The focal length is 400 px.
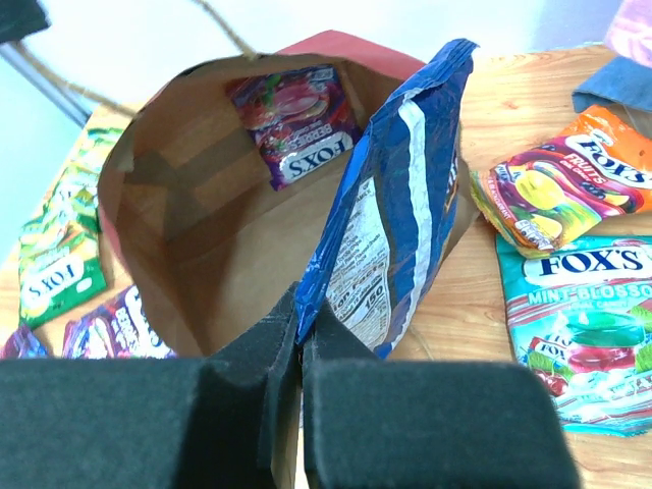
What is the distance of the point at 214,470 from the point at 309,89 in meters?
0.427

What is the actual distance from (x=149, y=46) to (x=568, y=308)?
64.5 cm

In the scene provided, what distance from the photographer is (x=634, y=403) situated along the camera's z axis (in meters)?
0.273

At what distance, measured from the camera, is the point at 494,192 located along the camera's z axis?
0.369 meters

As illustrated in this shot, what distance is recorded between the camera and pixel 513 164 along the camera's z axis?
39.0 centimetres

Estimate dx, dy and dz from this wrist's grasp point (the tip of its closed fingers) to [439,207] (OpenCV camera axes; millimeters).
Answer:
(57, -35, 23)

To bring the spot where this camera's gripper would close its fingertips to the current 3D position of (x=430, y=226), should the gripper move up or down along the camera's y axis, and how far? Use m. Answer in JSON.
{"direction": "up", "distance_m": 0.026}

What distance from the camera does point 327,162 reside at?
49.1cm

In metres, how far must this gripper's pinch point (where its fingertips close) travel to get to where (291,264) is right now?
0.289

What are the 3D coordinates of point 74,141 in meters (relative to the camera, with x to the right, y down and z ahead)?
(-0.478, -0.194, 0.755)

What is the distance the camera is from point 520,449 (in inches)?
1.14

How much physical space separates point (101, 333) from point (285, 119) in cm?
31.2

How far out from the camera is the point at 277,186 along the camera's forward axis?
0.491m

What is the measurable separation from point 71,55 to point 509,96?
26.42 inches

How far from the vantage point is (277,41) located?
1.793ft

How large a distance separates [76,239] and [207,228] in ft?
0.617

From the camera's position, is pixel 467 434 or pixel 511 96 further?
pixel 511 96

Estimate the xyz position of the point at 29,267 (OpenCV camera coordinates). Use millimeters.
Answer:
(-395, 34, 527)

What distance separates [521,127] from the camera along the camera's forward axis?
44.2 cm

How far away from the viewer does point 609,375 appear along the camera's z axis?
11.15 inches

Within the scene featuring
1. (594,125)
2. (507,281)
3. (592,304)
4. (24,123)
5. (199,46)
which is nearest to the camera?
(592,304)

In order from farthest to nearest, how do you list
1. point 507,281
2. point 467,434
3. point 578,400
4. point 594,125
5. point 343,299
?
point 594,125 > point 507,281 > point 578,400 > point 343,299 > point 467,434

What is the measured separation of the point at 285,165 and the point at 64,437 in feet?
1.507

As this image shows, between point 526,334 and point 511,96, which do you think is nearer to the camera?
point 526,334

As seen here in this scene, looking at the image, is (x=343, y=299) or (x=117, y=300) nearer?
(x=343, y=299)

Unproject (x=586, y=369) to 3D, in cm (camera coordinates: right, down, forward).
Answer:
(19.7, 9.5, 29.3)

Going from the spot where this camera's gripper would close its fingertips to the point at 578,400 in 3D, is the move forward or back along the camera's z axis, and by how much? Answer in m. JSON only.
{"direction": "forward", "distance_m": 0.138}
